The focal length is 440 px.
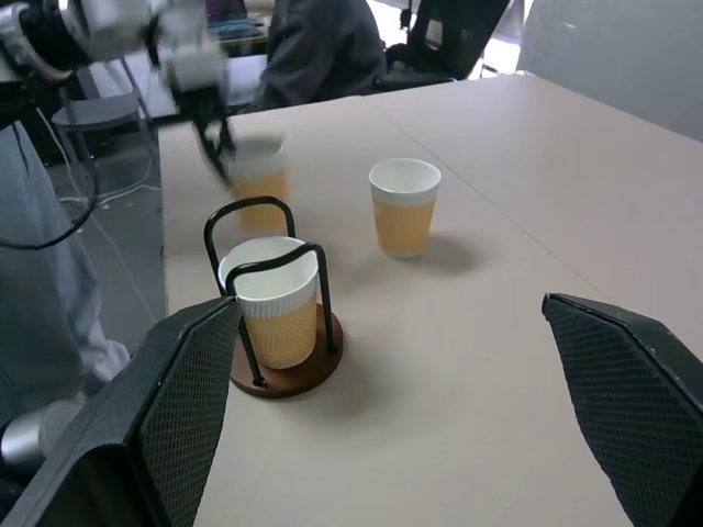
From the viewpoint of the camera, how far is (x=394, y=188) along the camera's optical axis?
448 millimetres

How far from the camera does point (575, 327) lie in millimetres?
91

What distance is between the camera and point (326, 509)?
270 millimetres

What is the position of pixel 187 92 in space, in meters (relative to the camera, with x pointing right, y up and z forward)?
(-0.139, 0.151, 0.376)

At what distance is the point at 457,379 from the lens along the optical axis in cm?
34.1

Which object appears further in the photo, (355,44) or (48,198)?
(355,44)

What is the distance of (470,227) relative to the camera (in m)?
0.495

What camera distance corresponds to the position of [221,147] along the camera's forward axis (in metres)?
0.412

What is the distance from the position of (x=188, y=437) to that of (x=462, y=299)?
14.33 inches

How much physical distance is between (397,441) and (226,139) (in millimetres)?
306

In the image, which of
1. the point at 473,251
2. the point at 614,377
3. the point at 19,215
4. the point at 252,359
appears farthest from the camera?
the point at 19,215

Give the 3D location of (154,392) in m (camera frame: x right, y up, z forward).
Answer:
(-0.028, -0.019, 0.064)

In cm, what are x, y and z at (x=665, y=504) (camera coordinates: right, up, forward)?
(4.9, -3.7, 6.7)

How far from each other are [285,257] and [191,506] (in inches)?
7.97

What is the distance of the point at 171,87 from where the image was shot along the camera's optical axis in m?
0.371

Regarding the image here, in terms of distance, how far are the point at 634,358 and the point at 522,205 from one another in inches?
19.36

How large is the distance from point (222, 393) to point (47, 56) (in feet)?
1.478

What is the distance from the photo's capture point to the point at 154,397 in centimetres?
6.3

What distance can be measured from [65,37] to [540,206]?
0.524 m

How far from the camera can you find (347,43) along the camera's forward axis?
1.238 metres

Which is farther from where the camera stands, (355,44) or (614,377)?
(355,44)

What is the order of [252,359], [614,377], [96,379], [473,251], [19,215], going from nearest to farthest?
[614,377] → [252,359] → [473,251] → [19,215] → [96,379]

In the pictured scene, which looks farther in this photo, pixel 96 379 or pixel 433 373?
pixel 96 379
